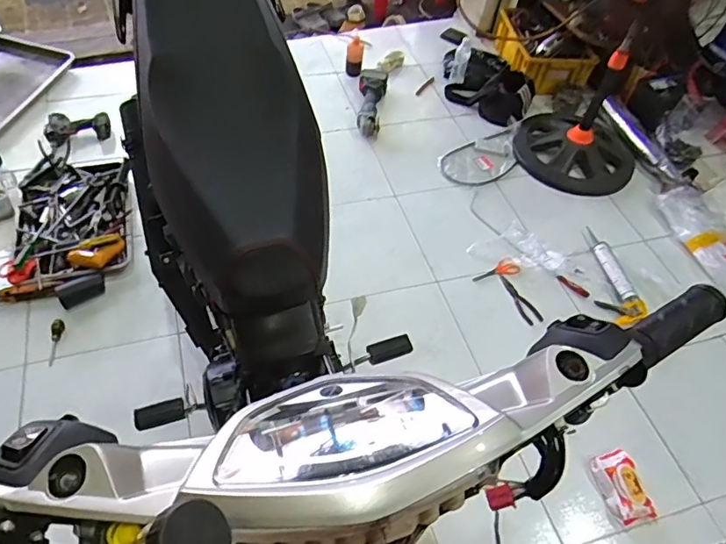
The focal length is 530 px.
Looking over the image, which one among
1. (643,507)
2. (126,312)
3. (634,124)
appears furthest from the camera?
(634,124)

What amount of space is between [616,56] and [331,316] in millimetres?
1406

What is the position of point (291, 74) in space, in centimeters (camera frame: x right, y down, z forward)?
(-12.5, -34.2, 90.4)

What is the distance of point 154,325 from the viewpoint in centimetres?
149.1

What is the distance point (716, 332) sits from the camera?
1765 mm

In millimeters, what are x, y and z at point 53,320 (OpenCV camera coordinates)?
(-909, 143, 1518)

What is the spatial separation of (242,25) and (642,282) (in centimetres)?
152.5

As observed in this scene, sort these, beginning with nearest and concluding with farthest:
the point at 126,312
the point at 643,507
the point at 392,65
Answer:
the point at 643,507 → the point at 126,312 → the point at 392,65

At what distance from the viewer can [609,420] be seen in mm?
1512

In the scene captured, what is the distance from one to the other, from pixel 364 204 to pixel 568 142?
0.91 metres

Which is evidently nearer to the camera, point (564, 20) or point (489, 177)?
point (489, 177)

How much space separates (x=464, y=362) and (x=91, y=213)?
130.9cm

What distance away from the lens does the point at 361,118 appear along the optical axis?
2197 millimetres

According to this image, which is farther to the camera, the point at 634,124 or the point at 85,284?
the point at 634,124

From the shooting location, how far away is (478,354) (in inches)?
63.10

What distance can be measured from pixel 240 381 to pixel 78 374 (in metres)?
0.82

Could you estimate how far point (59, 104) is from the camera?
84.63 inches

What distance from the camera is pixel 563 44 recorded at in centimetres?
247.7

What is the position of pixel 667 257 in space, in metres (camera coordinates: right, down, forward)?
(1.099, -0.053, 1.929)

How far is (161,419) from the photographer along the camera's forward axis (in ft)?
3.54

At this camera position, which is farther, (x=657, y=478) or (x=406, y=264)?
(x=406, y=264)

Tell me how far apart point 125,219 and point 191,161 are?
1.09 meters

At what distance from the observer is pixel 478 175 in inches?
84.61
